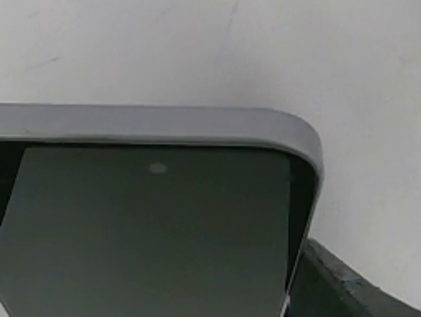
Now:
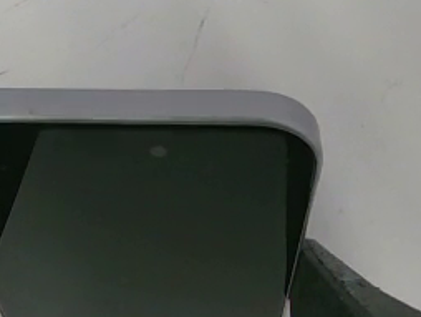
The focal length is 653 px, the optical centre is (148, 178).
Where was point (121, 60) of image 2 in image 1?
[161, 46]
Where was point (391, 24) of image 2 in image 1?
[406, 9]
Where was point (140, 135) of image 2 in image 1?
moved
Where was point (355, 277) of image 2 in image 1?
on the gripper
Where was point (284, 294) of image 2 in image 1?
on the gripper
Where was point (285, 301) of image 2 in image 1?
on the gripper
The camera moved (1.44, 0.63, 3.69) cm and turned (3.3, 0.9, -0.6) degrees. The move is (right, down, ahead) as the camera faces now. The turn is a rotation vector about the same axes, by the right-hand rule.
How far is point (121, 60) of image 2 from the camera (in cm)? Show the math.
In image 1: (161, 46)
Lens distortion: small
Corrected for the turn = (161, 46) rotated by (-3.3, -0.9, 0.6) degrees = (152, 85)
Shift in x = 152 - 121 = 31 px
Pixels from centre = 152 - 148 = 4 px
Depth = (focal length · move right - pixels from centre · move ahead) / shift = (653 · 1.44 - 4 · 3.69) / 31 = (940.32 - 14.76) / 31 = 925.56 / 31 = 29.9 cm
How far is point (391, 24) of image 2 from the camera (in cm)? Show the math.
In image 1: (406, 9)
Lens distortion: small
Corrected for the turn = (406, 9) rotated by (-3.3, -0.9, 0.6) degrees = (392, 52)
Shift in y = 52 - 24 = 28 px
Pixels from centre = 52 - 178 = -126 px
Depth = (focal length · move down - pixels from centre · move ahead) / shift = (653 · 0.63 - (-126) · 3.69) / 28 = (411.39 - (-464.94)) / 28 = 876.33 / 28 = 31.3 cm
